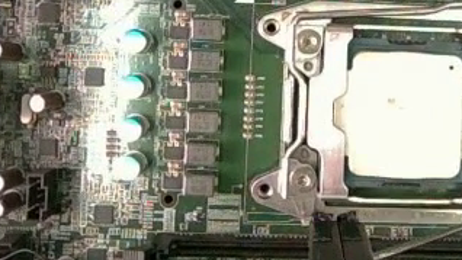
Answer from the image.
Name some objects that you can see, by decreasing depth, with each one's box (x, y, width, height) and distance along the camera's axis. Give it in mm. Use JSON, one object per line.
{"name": "cylindrical capacitor", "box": [121, 28, 33, 27], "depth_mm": 191}
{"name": "cylindrical capacitor", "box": [119, 73, 34, 26], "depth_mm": 190}
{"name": "cylindrical capacitor", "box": [118, 113, 33, 31], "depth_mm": 190}
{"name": "cylindrical capacitor", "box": [112, 151, 36, 32], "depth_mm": 189}
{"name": "cylindrical capacitor", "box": [28, 90, 37, 23], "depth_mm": 188}

